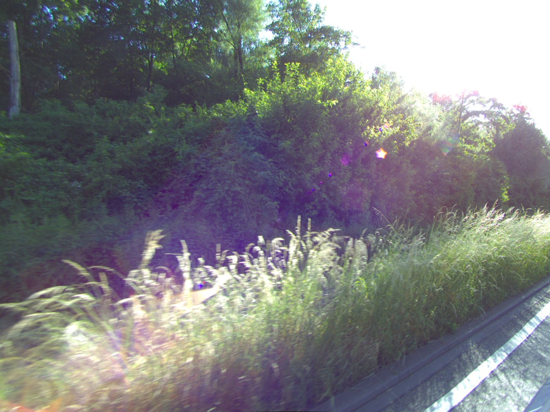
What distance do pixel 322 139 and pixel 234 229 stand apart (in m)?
3.38

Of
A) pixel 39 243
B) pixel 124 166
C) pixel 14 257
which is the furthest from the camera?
pixel 124 166

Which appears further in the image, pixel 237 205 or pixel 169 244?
pixel 237 205

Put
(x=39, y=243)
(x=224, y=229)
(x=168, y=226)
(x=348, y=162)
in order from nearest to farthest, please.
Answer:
(x=39, y=243)
(x=168, y=226)
(x=224, y=229)
(x=348, y=162)

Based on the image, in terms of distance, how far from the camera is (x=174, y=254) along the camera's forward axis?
5782mm

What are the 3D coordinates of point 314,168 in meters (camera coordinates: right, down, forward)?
(0.96, -0.87, 8.22)

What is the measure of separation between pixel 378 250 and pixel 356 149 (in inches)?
123

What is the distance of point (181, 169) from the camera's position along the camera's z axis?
8269 millimetres

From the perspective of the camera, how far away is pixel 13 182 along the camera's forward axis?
699cm

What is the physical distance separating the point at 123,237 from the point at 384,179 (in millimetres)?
8870

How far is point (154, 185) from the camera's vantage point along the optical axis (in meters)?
9.28

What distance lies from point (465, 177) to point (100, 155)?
50.2 feet

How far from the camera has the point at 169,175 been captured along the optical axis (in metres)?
9.11

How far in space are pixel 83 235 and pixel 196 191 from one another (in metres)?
2.54

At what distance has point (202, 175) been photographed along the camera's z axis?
7808mm

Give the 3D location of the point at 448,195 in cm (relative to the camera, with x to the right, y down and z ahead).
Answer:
(736, -43, 1411)

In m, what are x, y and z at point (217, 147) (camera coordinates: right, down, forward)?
(-1.35, -1.35, 8.20)

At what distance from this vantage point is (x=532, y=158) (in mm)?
39257

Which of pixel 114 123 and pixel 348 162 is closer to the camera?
pixel 348 162

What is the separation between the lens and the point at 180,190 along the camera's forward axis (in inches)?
307

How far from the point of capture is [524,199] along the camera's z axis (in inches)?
1205

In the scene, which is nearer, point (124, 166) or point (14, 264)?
point (14, 264)

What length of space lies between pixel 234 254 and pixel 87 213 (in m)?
3.05
